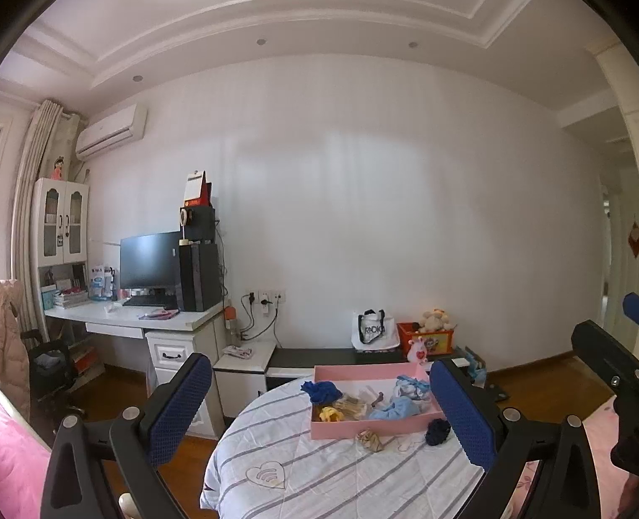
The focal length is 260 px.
Give the depth of pixel x=472, y=244 relative to the camera.
=> 1.55m.
Taking depth into account, what's the distance between pixel x=357, y=379 and pixel x=493, y=127?
=> 1.94m.
Who's closer to the camera, pixel x=242, y=468 or pixel x=357, y=379?
=> Pixel x=242, y=468.
Give the depth of pixel x=518, y=185 relative to the camera.
=> 1.48m.
Depth estimate for pixel x=255, y=103, please.
=> 1.66m.
What is the depth value of pixel x=343, y=282?
=> 1.66m.
How much is the distance from pixel x=518, y=185 to pixel x=343, y=282?
=> 1.49m.
please estimate depth for pixel x=493, y=127
=> 1.47m.
